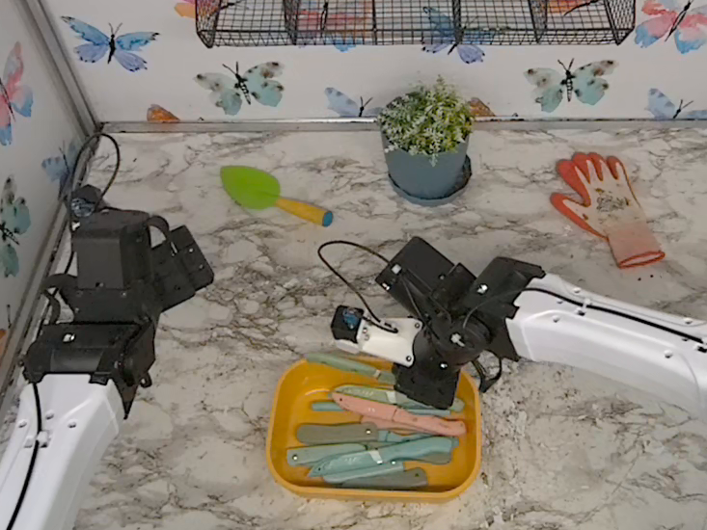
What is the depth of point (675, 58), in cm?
118.0
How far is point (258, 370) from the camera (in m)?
0.955
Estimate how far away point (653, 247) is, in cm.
106.0
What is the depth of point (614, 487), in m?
0.859
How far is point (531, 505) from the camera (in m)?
0.846
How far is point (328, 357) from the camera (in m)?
0.869
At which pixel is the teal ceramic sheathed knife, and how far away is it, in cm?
(327, 464), 85.8 cm
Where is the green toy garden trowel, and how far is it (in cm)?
(258, 190), 115.3 cm
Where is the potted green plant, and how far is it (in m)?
(426, 127), 1.013 m
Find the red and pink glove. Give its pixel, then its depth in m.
(606, 201), 1.107 m
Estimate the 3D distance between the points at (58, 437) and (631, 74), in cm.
100.4
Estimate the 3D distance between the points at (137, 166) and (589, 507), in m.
0.836
